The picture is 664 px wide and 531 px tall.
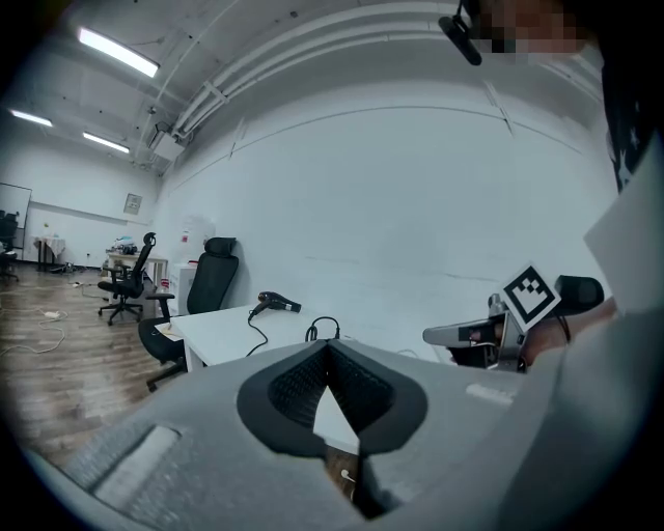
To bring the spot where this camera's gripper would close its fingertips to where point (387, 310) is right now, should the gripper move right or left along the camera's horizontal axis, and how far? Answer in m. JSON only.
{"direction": "right", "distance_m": 0.269}

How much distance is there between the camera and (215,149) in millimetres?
1605

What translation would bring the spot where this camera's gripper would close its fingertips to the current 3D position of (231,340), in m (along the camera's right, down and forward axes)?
(-0.320, 0.192, 0.307)

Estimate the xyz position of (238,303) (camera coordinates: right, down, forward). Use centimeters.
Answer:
(-72.9, 31.6, 111.1)

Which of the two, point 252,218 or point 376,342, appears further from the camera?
point 252,218

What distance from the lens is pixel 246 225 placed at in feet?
3.72

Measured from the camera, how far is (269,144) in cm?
114.8

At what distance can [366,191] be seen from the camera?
0.80 metres

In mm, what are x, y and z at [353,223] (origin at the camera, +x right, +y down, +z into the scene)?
(121, -214, 816)

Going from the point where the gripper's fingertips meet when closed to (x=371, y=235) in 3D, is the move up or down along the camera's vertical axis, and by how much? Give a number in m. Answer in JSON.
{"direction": "up", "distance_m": 0.194}

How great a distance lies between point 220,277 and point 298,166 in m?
0.99

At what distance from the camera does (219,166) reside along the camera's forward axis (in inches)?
57.54

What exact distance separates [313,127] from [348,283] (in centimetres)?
120.1

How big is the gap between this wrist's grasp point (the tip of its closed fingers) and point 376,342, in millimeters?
554

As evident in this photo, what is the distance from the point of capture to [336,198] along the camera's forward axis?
862 millimetres

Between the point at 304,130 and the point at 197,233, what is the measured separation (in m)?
1.32

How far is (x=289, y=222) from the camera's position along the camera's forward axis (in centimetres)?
97.1

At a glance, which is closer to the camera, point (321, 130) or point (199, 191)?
point (321, 130)

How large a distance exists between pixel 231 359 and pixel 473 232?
1054 millimetres

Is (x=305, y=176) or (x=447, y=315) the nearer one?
(x=447, y=315)

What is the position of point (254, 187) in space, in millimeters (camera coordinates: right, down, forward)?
(-626, -631, 1143)

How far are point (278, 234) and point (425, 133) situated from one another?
3.714ft

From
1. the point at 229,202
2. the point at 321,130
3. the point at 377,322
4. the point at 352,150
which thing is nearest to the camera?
the point at 377,322

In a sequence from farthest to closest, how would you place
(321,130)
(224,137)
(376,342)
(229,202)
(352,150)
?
(224,137) → (229,202) → (321,130) → (352,150) → (376,342)

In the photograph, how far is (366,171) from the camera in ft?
2.65

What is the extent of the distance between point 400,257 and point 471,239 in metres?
0.36

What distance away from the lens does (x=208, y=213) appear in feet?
4.66
